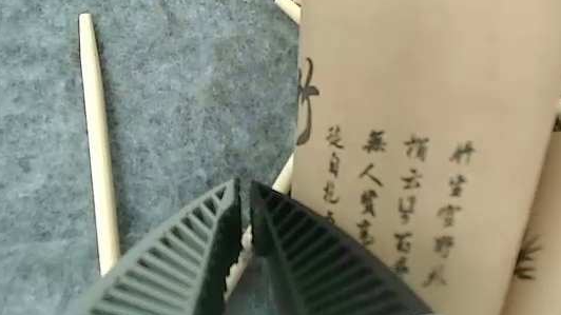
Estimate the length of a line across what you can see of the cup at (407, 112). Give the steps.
True span ≈ 6.1 cm
Endpoints: (298, 79), (544, 155)
Apparent span = √((544 − 298)² + (155 − 79)²) = 257 px
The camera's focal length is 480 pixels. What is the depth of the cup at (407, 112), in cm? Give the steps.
Distance from the camera = focal length × true span / apparent span = 480 × 6.1 / 257 = 11.4 cm
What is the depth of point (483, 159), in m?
0.107
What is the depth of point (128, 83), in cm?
16.7
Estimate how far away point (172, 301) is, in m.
0.087
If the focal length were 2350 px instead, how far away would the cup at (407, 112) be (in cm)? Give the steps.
Distance from the camera = focal length × true span / apparent span = 2350 × 6.1 / 257 = 55.8 cm
